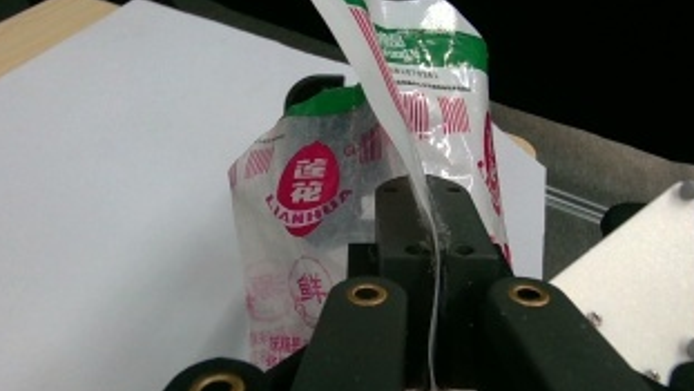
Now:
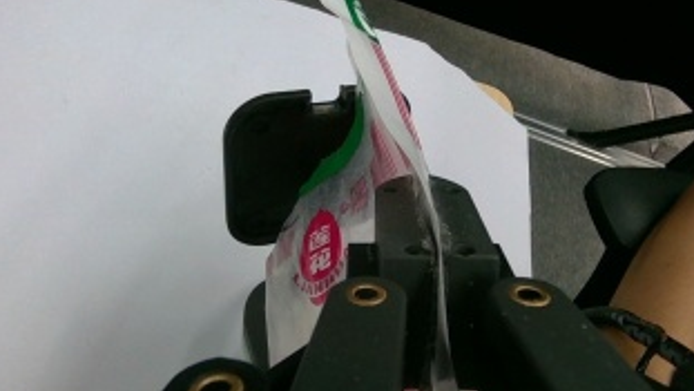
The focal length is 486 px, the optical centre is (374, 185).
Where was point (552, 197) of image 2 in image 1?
hidden
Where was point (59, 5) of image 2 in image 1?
[173, 61]
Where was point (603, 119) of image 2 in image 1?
hidden
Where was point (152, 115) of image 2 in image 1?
[233, 138]
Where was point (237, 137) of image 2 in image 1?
[295, 105]
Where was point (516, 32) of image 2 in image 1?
[564, 117]
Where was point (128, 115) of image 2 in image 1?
[215, 137]
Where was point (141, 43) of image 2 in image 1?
[230, 89]
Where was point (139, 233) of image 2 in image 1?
[214, 219]
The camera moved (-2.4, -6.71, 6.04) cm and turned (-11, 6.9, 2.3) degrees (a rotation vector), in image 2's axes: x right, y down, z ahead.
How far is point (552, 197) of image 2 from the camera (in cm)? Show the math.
Same point in image 1: hidden, so can't triangulate
Estimated depth ≈ 126.4 cm
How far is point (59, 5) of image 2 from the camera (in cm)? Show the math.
Same point in image 1: (173, 61)
Lens distortion: small
Without the rotation = (173, 61) rotated by (11, -6.9, -2.3) degrees = (75, -46)
Shift in y = -46 - 5 = -51 px
Pixels from centre = -46 - 185 = -231 px
Depth = (focal length * move down - pixels from centre * move ahead) / shift = (486 * (-6.71) - (-231) * 6.04) / (-51) = (-3261.06 - (-1395.24)) / (-51) = -1865.82 / (-51) = 36.6 cm
